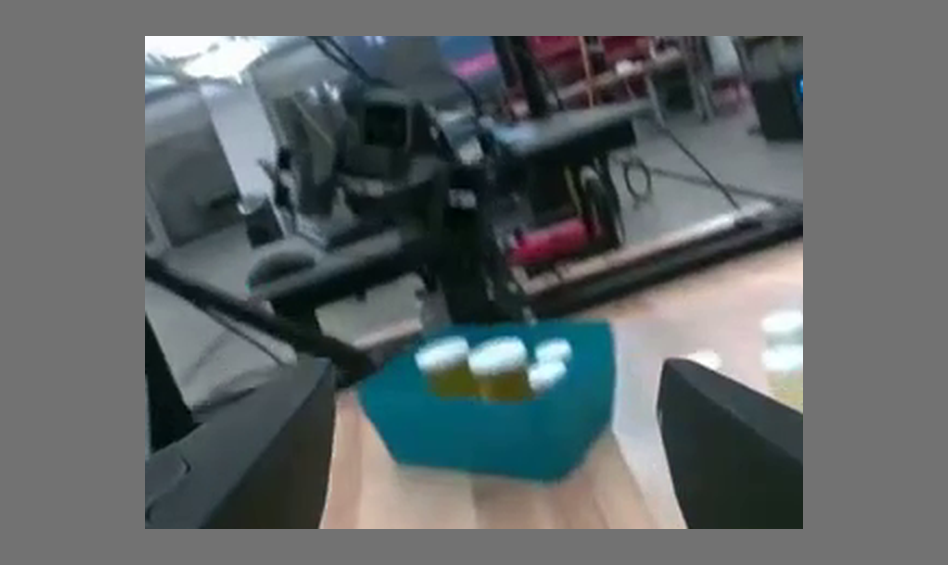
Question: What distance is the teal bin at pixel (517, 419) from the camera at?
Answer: 46.9 cm.

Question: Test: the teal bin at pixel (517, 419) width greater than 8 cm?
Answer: Yes.

